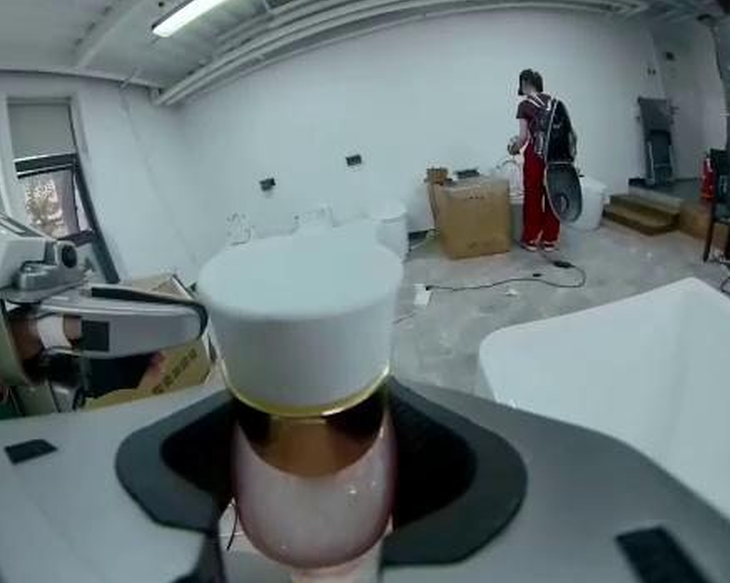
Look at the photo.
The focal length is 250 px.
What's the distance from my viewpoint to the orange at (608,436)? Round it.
I can't tell, because I don't see any orange.
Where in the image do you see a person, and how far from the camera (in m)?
(540,177), 1.7 metres
